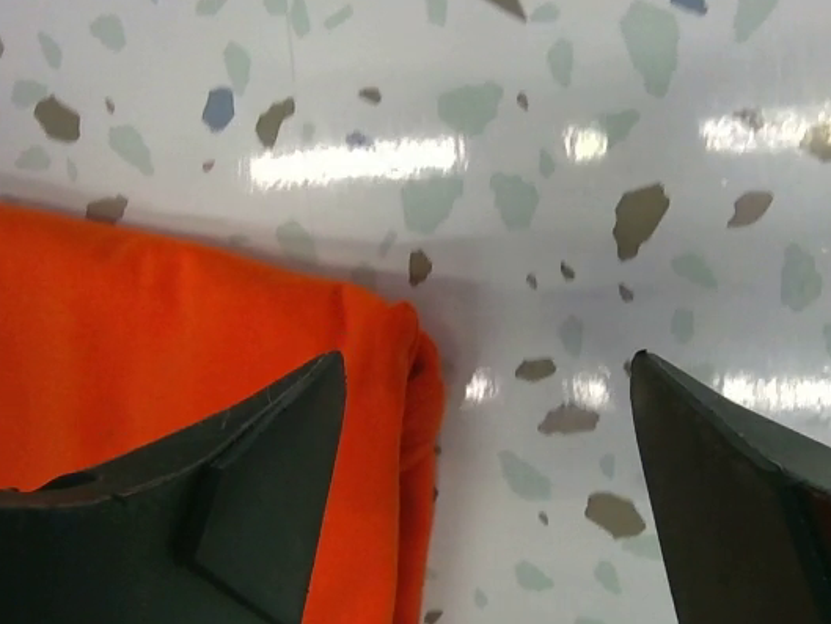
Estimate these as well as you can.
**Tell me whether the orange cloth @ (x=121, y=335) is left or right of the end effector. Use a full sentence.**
The lateral correction needed for the orange cloth @ (x=121, y=335) is to the left.

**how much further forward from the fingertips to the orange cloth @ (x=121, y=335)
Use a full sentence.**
The forward distance from the fingertips along the gripper's axis to the orange cloth @ (x=121, y=335) is 4.5 cm.

